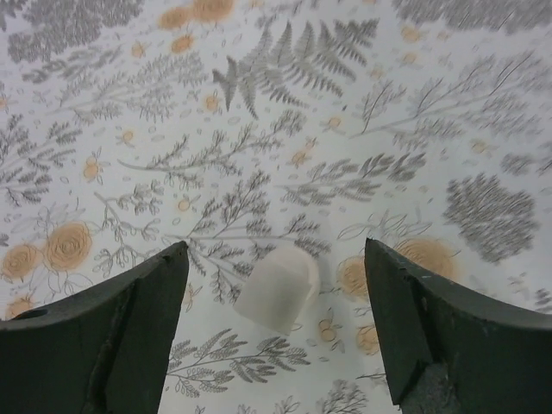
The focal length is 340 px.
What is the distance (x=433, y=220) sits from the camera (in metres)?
0.230

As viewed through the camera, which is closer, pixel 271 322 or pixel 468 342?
pixel 468 342

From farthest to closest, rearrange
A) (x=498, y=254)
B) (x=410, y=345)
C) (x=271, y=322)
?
(x=498, y=254), (x=271, y=322), (x=410, y=345)

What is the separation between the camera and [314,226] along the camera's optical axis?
240 millimetres

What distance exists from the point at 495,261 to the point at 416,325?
0.509 feet

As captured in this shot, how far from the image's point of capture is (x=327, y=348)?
210mm

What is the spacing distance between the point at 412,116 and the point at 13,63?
39.7 cm

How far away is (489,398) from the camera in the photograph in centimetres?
6.7

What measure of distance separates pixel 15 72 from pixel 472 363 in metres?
0.446

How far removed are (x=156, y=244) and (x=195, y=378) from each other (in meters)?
0.097

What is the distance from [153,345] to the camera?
4.32 inches

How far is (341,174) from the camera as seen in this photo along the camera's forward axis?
25.2 centimetres

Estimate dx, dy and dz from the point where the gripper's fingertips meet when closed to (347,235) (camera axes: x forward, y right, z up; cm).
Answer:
(8.5, 4.8, 0.0)

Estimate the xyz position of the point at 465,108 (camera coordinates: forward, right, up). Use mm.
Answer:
(258, 142, 77)

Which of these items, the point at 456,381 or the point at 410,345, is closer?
the point at 456,381

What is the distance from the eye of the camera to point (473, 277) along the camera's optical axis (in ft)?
0.702

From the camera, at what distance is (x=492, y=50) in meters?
0.274

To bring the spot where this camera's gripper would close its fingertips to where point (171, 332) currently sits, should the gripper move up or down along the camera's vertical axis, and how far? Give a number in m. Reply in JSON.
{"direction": "down", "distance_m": 0.027}

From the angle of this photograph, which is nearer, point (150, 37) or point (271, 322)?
point (271, 322)

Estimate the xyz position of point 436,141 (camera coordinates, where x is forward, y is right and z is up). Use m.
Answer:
(0.251, 0.116, 0.049)

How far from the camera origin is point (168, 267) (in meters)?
0.124

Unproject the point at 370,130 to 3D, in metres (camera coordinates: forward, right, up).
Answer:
(0.262, 0.069, 0.060)

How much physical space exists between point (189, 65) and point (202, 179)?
0.121m

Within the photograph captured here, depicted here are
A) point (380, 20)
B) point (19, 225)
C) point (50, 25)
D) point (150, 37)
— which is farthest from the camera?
point (50, 25)

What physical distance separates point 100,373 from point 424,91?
28.0 centimetres

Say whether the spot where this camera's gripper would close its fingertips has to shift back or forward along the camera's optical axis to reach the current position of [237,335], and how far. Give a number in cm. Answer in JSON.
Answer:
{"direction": "forward", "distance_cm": 7.1}

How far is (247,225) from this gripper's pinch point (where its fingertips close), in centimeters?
10.1
